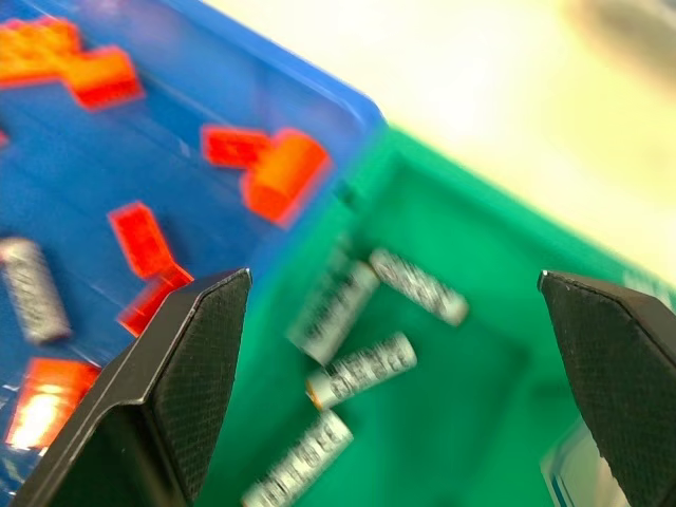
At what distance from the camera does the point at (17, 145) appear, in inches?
8.2 in
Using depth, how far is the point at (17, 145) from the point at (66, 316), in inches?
3.8 in
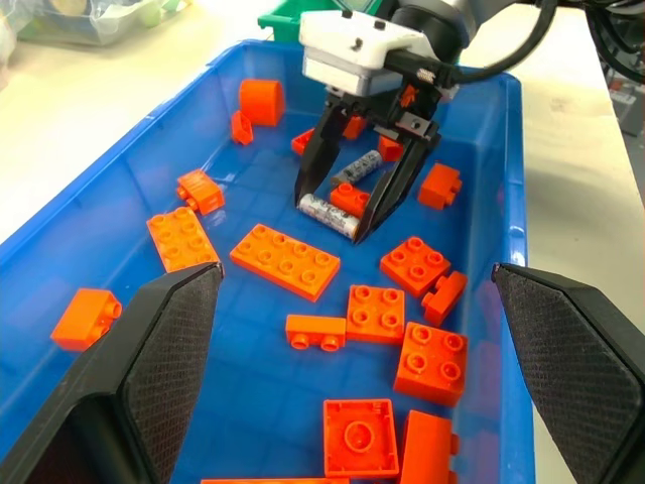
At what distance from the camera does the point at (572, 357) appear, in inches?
2.7 in
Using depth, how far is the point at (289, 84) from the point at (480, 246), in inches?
8.3 in
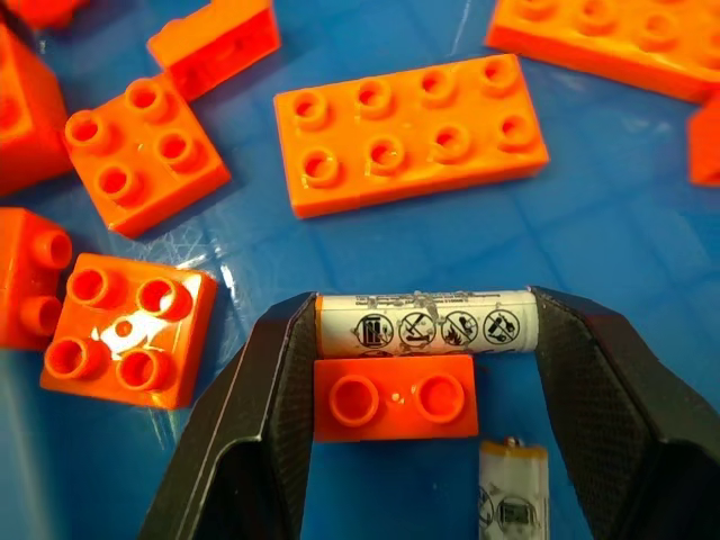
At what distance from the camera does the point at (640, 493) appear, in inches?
2.4 in
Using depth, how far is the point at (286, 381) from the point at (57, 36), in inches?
5.2 in
